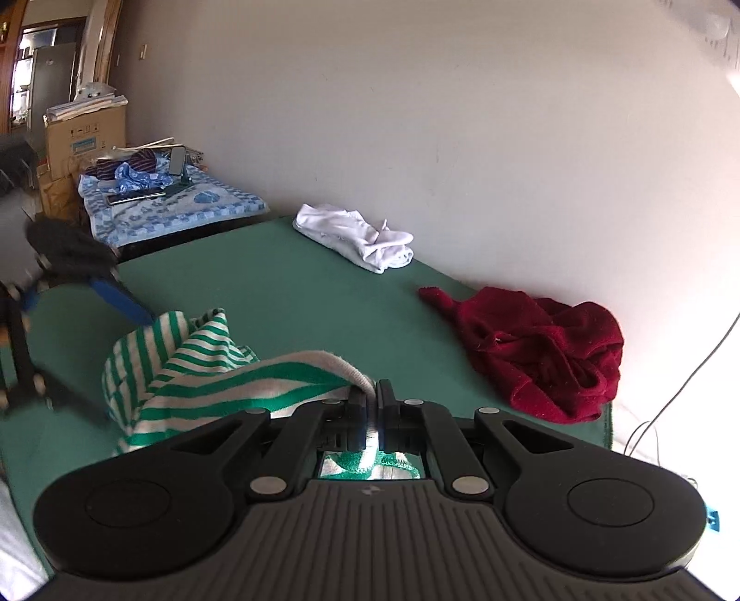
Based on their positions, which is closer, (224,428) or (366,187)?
(224,428)

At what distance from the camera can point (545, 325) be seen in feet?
1.692

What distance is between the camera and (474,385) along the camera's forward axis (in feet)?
1.481

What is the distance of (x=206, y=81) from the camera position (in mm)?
989

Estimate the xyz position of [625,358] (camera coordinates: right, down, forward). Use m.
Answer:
(0.499, 0.119, 0.527)

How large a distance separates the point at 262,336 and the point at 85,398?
0.248 m

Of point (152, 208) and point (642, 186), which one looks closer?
point (642, 186)

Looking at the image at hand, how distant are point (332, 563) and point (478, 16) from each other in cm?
76.3

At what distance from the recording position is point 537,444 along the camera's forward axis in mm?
69

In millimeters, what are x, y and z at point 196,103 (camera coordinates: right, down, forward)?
(-651, -738, 1059)

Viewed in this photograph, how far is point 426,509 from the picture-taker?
5.1 cm

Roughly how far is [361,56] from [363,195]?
339mm

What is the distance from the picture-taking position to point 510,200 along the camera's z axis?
0.598 meters

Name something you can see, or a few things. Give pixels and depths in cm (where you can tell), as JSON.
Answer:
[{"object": "white garment", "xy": [361, 236], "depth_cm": 69.0}, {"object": "table", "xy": [278, 286], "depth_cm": 54.9}, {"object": "blue patterned cloth", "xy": [162, 203], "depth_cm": 75.6}, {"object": "cardboard box", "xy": [86, 134]}, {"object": "striped garment", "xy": [194, 370]}, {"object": "crumpled dark red garment", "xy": [541, 351], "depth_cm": 46.2}]

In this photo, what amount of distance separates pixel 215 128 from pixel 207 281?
0.800 meters

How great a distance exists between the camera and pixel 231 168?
1019mm

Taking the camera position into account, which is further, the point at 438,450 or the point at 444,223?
the point at 444,223

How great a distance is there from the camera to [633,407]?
20.74 inches
